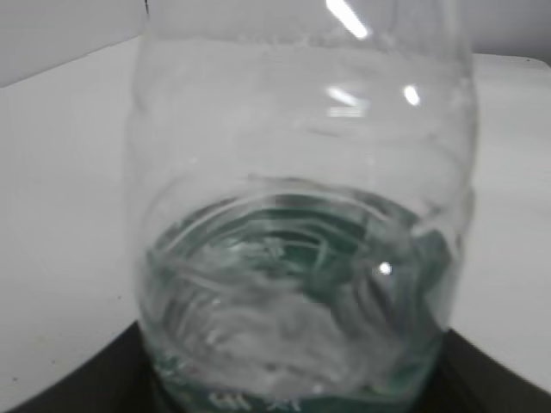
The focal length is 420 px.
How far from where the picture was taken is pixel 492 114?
0.38m

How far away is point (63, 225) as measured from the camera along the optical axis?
24.0cm

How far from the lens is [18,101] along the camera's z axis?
0.40 metres

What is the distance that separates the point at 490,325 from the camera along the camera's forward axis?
0.18 metres

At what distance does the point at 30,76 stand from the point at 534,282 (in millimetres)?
495

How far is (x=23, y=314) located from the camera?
7.21 inches

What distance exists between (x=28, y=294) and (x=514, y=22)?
607 millimetres

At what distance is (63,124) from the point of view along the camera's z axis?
14.10 inches

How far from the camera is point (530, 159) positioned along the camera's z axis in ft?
1.01

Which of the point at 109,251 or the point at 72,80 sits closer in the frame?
the point at 109,251

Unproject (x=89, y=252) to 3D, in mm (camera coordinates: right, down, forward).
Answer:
(-95, 31, 219)

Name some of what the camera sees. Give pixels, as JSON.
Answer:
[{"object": "bottle", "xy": [302, 224]}]

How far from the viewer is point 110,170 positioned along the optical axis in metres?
0.29

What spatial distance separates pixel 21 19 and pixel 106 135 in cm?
20.7

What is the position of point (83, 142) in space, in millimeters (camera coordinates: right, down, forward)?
(-149, -39, 331)

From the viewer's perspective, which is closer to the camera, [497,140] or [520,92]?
[497,140]

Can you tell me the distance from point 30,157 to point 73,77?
18.8 cm

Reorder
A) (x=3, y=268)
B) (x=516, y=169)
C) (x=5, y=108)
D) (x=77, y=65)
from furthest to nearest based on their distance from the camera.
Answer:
(x=77, y=65)
(x=5, y=108)
(x=516, y=169)
(x=3, y=268)
